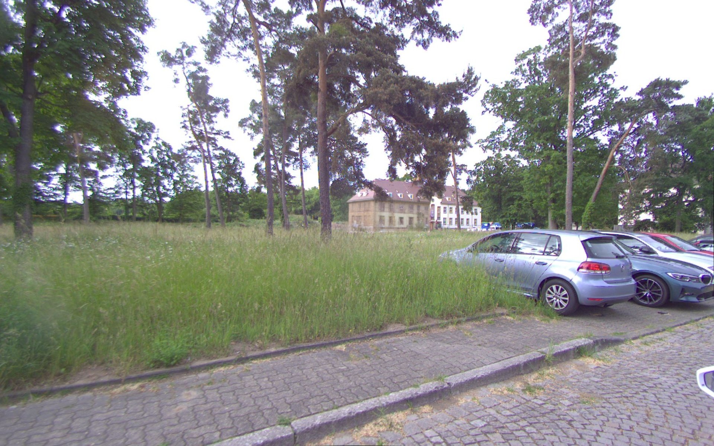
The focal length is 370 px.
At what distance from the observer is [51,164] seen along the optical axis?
15.6 m

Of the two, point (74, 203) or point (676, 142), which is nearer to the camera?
point (676, 142)

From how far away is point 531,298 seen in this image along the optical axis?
7.23 metres

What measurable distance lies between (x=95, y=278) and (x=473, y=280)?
548 centimetres

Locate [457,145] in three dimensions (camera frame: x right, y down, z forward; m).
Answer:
(2.54, -2.02, 9.55)

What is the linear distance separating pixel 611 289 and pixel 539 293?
3.83 feet

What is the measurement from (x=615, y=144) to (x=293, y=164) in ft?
144

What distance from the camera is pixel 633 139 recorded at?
1879 inches

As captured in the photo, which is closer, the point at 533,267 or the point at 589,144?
the point at 533,267

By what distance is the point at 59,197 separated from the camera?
73212mm

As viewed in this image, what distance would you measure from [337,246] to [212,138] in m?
48.7

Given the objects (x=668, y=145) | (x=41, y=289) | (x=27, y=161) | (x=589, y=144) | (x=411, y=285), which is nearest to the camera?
(x=41, y=289)

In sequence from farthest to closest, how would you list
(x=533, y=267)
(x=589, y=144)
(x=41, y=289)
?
(x=589, y=144)
(x=533, y=267)
(x=41, y=289)

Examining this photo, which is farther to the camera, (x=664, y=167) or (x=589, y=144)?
(x=664, y=167)

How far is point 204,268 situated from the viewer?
474 cm

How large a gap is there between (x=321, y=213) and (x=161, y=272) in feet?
33.4

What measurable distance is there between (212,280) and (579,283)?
582 centimetres

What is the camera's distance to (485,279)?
6.47 metres

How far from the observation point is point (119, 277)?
407 centimetres

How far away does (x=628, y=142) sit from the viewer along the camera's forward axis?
47.8 meters

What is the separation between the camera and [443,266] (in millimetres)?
6488

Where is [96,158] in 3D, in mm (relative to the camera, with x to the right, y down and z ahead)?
(-27485, -6780, 38177)

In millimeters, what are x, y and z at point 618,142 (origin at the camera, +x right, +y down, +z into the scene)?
(34123, -10568, 48332)
